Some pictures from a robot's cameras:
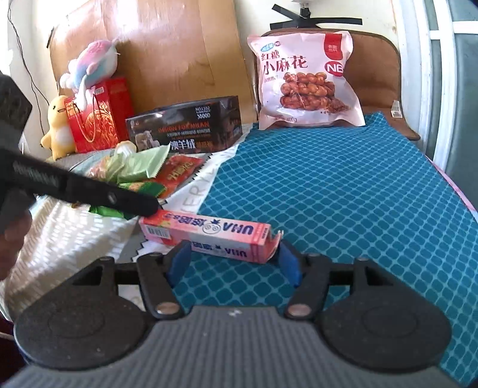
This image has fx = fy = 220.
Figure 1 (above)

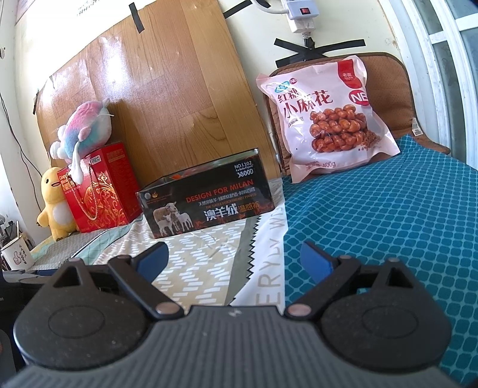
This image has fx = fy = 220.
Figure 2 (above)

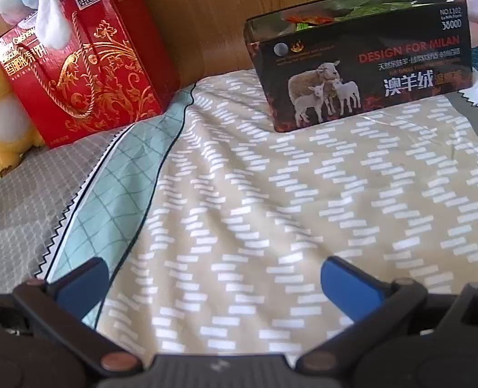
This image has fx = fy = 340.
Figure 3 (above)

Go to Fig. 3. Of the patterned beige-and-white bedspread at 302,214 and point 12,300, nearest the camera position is point 12,300.
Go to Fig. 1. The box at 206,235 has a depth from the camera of one hundred forty-two millimetres.
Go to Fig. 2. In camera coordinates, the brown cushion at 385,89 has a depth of three hundred eighty-four millimetres.
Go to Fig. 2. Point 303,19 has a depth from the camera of three hundred fifty-one millimetres.
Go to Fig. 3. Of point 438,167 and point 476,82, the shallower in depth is point 438,167.
